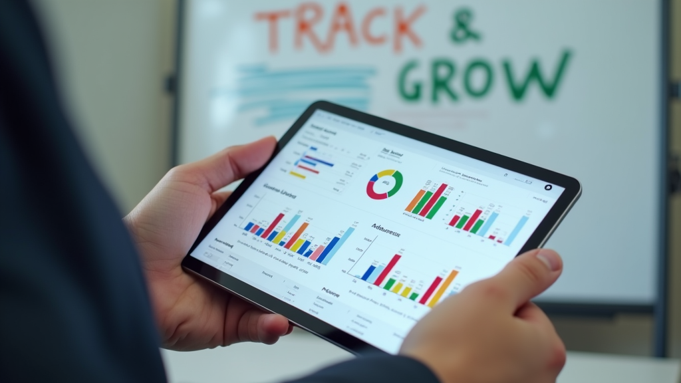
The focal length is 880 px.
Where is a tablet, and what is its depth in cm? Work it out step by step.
Position in the image: (373, 224)
Opposite edges: (188, 254), (580, 191)
Size in pixels = √((580 − 188)² + (254 − 191)²) = 397 px
Actual size ≈ 27.0 cm
Distance = focal length × actual size ÷ size in pixels = 880 × 27.0 ÷ 397 = 59.8 cm
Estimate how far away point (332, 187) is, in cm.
63.5
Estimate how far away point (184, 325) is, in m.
0.634
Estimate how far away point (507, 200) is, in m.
0.575
